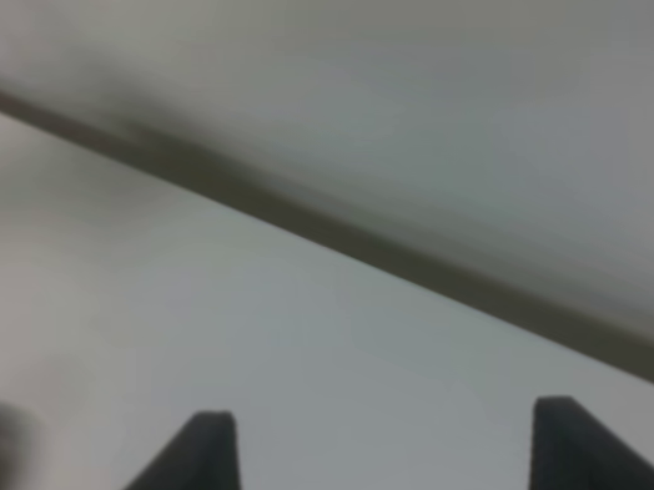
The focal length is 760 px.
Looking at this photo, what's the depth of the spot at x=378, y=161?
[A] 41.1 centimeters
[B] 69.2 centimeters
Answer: [A] 41.1 centimeters
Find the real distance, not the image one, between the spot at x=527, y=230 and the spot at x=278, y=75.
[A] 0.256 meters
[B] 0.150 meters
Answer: [B] 0.150 meters
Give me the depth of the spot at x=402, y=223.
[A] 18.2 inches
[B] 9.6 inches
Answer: [A] 18.2 inches
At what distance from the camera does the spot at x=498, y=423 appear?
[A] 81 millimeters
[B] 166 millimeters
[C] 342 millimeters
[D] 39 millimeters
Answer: [C] 342 millimeters
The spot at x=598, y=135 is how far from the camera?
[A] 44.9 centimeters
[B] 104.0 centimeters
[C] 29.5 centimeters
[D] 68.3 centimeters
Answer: [C] 29.5 centimeters
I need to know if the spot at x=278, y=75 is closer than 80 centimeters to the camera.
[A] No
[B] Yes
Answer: [B] Yes
